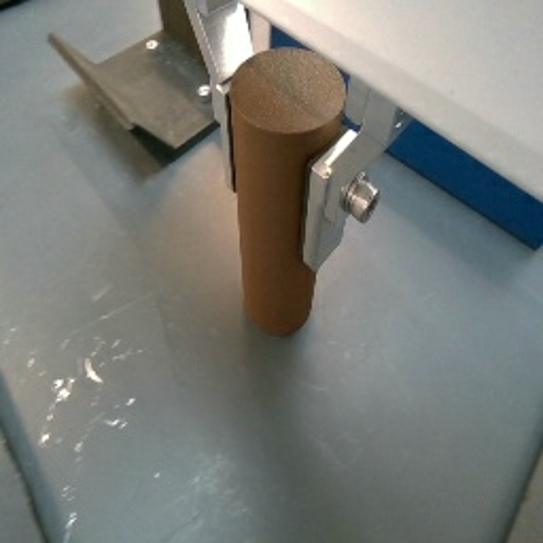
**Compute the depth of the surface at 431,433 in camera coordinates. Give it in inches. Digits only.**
6.3

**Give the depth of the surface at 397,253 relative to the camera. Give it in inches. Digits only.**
8.2

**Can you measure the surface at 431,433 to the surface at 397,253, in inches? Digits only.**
3.3

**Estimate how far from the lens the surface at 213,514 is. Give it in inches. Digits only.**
5.7

